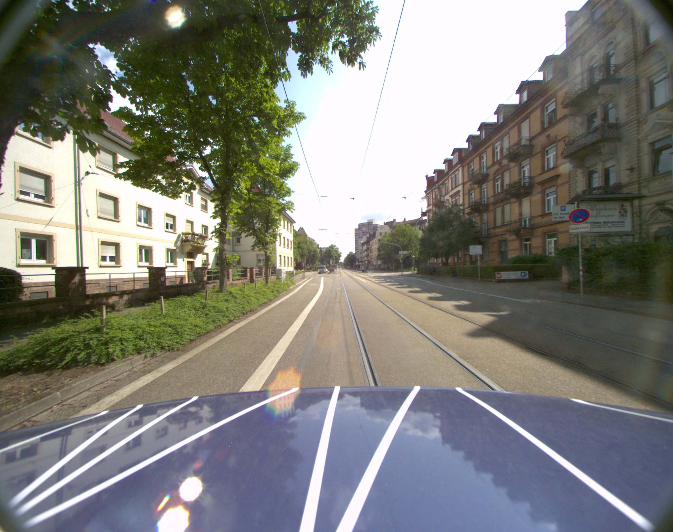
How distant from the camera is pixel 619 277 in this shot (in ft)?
31.6

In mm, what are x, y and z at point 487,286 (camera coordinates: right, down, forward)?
(10806, 1292, 17101)

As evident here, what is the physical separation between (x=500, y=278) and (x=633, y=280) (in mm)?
8701

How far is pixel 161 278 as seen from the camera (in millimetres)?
11360

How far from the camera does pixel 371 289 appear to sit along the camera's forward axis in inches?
683

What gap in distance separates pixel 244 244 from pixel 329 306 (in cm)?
2649

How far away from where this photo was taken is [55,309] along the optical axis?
7097mm

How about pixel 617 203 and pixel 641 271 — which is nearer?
pixel 641 271

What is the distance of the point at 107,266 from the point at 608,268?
86.0 ft

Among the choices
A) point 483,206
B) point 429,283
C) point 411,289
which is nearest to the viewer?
point 411,289

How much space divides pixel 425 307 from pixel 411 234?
56.0 metres

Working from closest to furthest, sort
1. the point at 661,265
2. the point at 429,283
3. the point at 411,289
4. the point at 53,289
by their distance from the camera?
the point at 53,289 < the point at 661,265 < the point at 411,289 < the point at 429,283

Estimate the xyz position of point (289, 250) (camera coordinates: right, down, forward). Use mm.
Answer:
(-8250, -3061, 40560)

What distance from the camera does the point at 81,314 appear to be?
7.74m

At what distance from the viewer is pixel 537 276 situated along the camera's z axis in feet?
58.4

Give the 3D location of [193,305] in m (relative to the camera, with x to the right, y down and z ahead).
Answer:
(-4.66, 1.19, 7.63)

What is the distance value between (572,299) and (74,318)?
62.5 feet

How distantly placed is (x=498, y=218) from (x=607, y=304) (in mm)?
19955

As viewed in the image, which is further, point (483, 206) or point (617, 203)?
point (483, 206)

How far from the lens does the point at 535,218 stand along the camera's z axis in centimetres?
2096

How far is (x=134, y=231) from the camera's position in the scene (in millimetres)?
16818

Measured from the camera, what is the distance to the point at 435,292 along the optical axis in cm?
1430

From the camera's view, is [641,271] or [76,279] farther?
[641,271]
